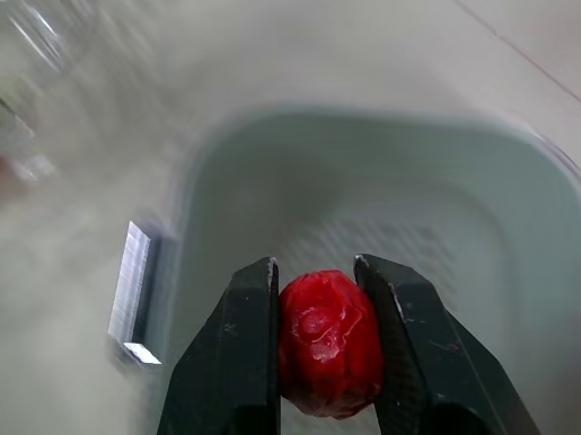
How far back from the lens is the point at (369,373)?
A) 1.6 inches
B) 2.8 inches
B
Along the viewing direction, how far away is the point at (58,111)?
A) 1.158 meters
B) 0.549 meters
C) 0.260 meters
C
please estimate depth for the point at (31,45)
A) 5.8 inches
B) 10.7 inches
B
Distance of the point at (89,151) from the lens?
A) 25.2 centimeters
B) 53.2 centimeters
A
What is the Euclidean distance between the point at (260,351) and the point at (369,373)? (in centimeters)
2.1 centimeters
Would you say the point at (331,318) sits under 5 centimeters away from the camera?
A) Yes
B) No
B
